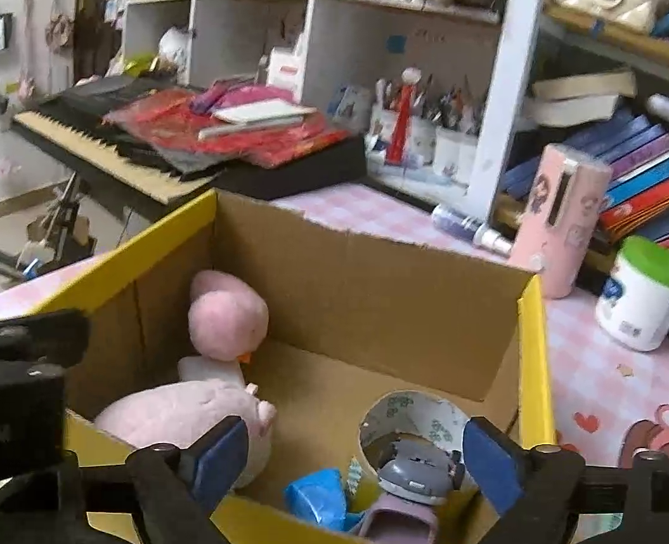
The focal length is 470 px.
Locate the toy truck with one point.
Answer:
(417, 472)

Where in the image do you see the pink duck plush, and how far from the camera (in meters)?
(227, 316), 0.291 meters

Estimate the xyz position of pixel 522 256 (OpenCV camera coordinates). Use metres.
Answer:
(0.218, -0.021, 0.522)

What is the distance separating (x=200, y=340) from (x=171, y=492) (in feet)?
0.737

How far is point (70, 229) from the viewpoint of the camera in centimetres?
125.7

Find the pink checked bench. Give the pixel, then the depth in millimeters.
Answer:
[611, 379], 393 millimeters

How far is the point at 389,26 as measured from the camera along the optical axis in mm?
941

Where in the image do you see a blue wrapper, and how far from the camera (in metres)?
(316,493), 0.237 metres

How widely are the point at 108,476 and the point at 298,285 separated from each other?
275 millimetres

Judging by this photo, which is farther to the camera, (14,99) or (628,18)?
(14,99)

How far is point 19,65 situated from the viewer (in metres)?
1.868

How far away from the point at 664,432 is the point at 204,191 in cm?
60.0

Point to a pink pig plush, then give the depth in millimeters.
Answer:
(193,409), 218 millimeters

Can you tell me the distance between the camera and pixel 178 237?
12.03 inches

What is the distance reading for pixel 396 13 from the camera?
3.017 ft

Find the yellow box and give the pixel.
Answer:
(531, 335)

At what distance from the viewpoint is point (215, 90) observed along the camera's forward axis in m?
0.838

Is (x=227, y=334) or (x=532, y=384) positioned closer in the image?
(x=532, y=384)

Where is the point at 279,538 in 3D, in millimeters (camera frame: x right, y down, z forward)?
(-18, 84, 133)

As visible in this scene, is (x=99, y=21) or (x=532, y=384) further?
(x=99, y=21)

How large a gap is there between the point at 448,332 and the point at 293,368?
0.122 meters

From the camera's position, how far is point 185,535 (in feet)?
0.195

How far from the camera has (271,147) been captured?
0.656 m
